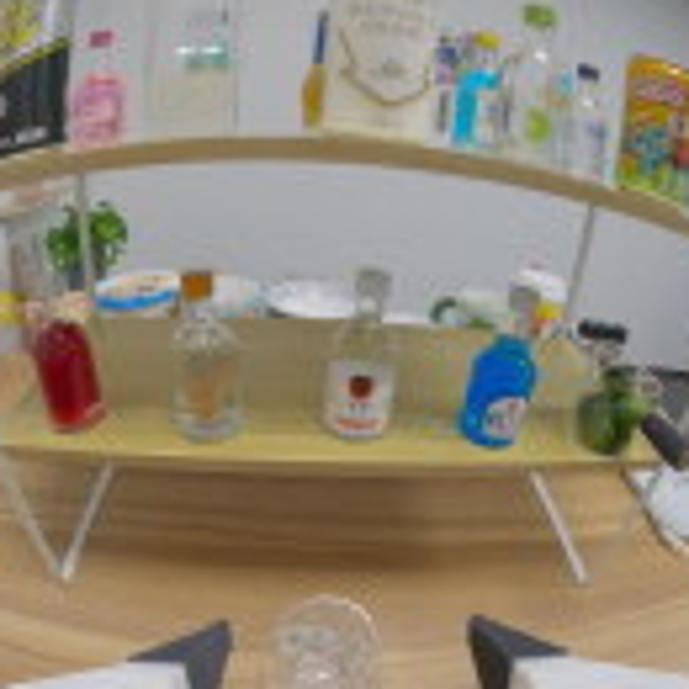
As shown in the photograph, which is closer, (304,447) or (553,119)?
(553,119)

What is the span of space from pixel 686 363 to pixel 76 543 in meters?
3.336

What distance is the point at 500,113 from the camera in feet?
0.680

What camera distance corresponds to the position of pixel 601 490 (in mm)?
474

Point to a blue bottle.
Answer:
[500, 394]

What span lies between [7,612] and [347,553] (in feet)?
1.043

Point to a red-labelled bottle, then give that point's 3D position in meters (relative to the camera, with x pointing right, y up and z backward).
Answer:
[357,378], at (0.007, -0.019, -0.251)

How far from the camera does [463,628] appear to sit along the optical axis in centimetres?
31.5

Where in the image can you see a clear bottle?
(204, 378)

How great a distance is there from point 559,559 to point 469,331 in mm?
243

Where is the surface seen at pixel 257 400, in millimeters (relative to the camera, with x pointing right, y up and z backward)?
(-59, -37, -306)

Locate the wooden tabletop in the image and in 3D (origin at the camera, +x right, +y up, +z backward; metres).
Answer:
(13, 580), at (-0.301, -0.200, -0.295)

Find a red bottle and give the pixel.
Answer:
(66,373)

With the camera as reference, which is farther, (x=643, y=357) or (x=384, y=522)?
(x=643, y=357)

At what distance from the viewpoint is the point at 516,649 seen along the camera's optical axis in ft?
0.287

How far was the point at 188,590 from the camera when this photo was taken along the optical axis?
1.071 ft

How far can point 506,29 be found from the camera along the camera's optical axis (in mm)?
1625

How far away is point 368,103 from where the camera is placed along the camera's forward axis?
0.184m

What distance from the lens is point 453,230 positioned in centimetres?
207.0

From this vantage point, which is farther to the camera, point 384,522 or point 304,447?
point 384,522

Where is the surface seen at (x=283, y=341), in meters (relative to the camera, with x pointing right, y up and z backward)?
(-0.051, 0.003, -0.385)

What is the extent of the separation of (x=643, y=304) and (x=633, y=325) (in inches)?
5.75

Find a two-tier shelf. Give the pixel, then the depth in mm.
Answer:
(331, 442), 271 mm
